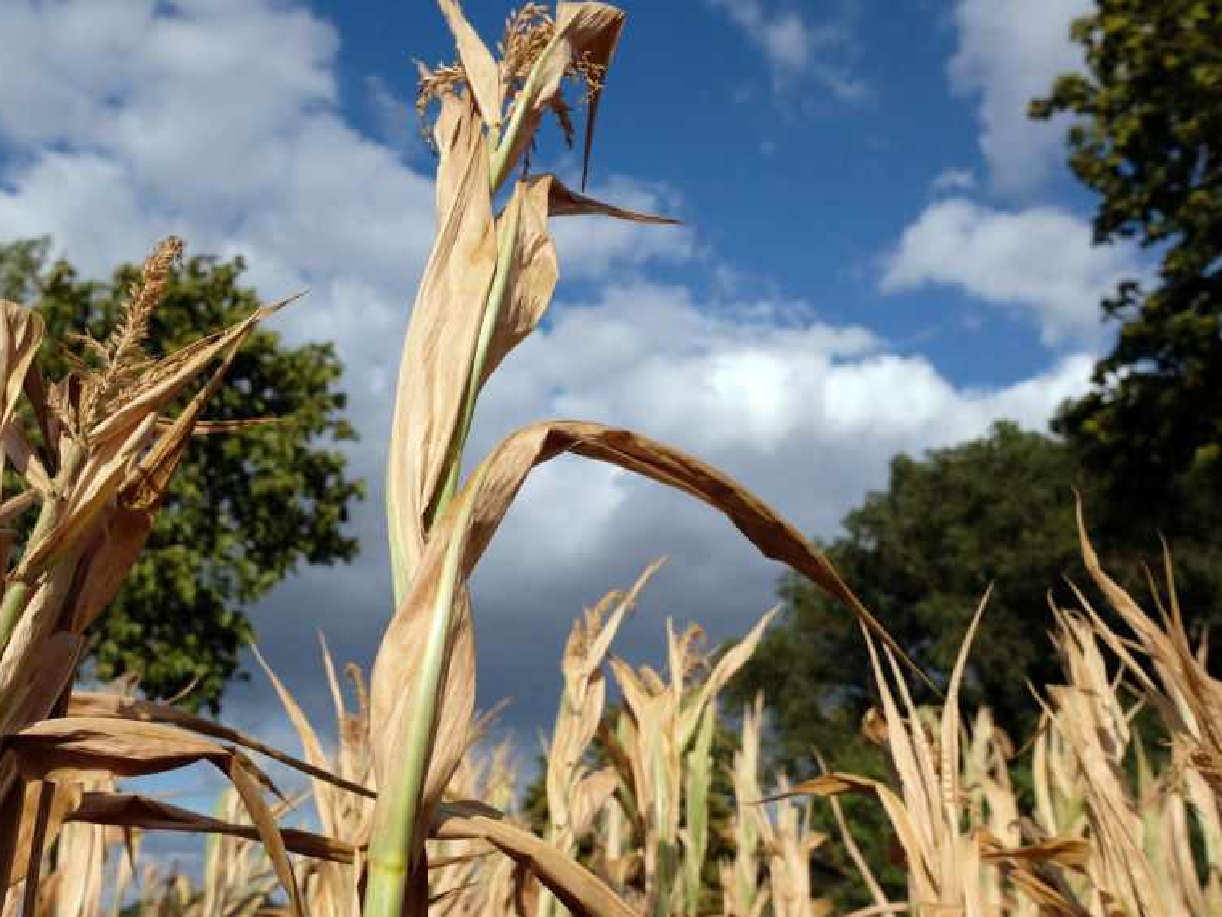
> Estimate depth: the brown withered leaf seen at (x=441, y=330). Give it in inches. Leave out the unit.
35.5
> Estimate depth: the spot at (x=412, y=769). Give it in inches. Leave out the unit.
30.4
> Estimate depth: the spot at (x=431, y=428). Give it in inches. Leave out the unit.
34.2
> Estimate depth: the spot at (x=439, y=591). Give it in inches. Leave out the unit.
31.4
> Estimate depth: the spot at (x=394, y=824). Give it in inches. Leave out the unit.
30.4
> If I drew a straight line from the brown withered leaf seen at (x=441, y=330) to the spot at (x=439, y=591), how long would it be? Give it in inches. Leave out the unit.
7.5
